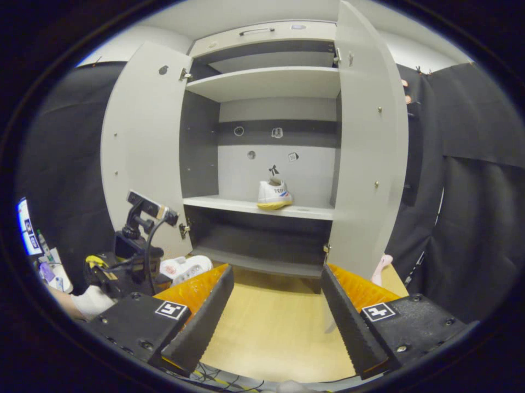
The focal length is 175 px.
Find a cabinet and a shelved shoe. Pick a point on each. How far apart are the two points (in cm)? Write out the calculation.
Cabinet: pixel (264, 81), depth: about 43.5 cm
Shelved shoe: pixel (274, 195), depth: about 44.2 cm
Offset across the image: about 41.8 cm
Depth offset = 44.2 - 43.5 = 0.7 cm
Straight-line distance = sqrt(offset across the image^2 + depth offset^2) = sqrt(41.8^2 + 0.7^2) = 41.8 cm
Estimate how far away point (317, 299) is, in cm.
48.8
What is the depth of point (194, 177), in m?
0.575
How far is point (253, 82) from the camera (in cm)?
43.5
